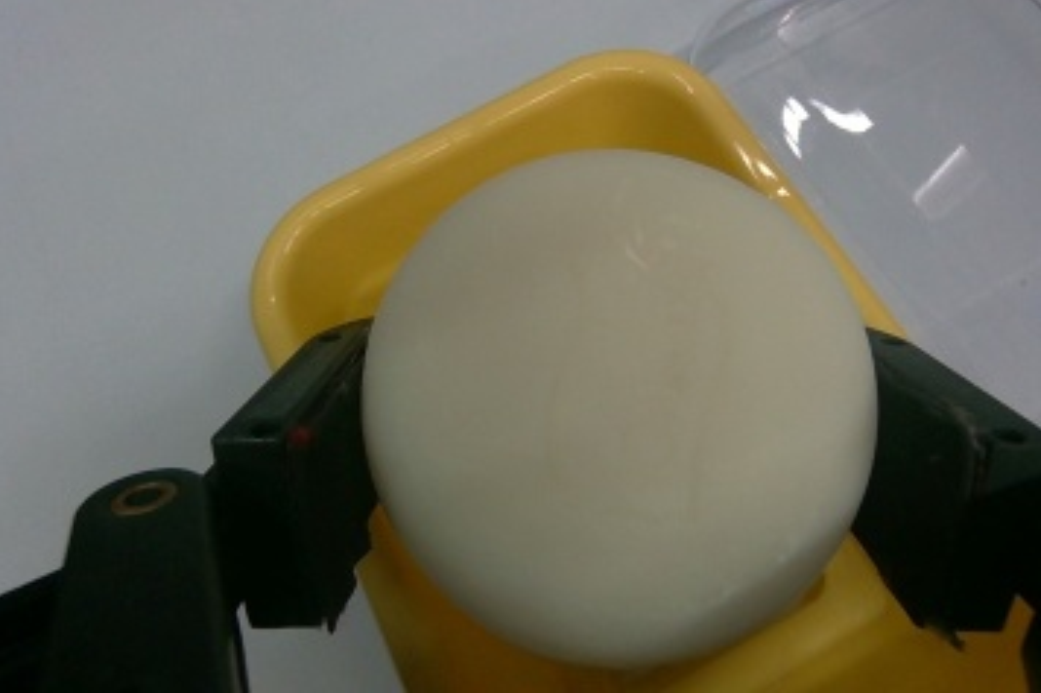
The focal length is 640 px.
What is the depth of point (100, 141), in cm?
16.7
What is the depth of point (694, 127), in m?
0.114
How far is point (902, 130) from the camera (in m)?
0.146
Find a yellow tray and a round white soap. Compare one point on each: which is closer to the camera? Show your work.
Yellow tray: pixel (624, 100), depth ≈ 11.7 cm
Round white soap: pixel (618, 381), depth ≈ 6.9 cm
Depths: 6.9 < 11.7
Closer to the camera: round white soap
